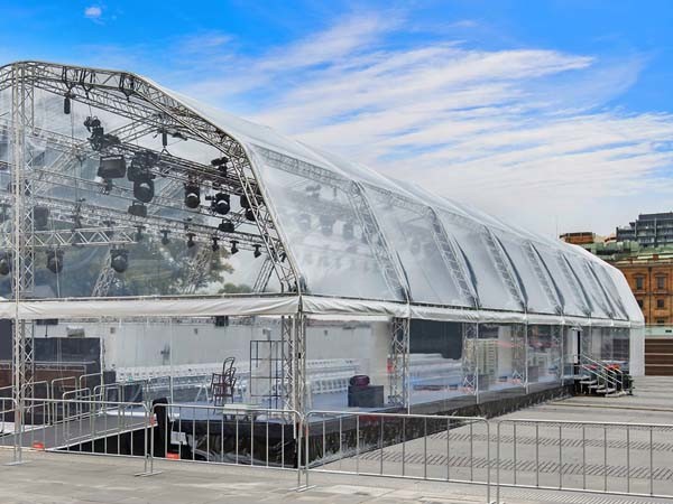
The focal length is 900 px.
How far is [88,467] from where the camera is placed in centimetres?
1395

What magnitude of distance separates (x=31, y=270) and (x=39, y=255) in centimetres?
34

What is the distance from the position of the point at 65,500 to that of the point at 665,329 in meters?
51.3

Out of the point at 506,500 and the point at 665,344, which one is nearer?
the point at 506,500

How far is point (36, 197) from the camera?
60.2ft

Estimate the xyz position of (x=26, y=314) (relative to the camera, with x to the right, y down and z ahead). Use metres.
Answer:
(-6.02, 1.21, 17.56)

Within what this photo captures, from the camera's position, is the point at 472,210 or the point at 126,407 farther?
the point at 472,210

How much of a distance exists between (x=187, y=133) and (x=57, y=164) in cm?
321

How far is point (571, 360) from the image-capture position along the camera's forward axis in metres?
31.1

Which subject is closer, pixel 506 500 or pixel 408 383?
pixel 506 500

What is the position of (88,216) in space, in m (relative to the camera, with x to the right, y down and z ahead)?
(-4.98, -0.71, 18.11)

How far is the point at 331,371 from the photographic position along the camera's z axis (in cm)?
1616

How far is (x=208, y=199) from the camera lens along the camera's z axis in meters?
17.5

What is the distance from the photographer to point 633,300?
46938 millimetres

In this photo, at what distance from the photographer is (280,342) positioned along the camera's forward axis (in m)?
16.8

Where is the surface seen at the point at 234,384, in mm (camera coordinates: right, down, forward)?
(-1928, 2524, 17172)

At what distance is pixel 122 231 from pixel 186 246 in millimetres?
1667

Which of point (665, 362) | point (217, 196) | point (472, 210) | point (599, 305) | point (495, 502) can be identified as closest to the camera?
point (495, 502)

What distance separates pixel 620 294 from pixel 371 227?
29.1 metres

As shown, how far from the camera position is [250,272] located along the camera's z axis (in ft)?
50.9

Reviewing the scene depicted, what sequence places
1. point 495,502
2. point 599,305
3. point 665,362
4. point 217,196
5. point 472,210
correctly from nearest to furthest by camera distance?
point 495,502
point 217,196
point 472,210
point 599,305
point 665,362

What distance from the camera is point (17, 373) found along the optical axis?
17484mm

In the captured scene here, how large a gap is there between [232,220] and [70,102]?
4265 millimetres
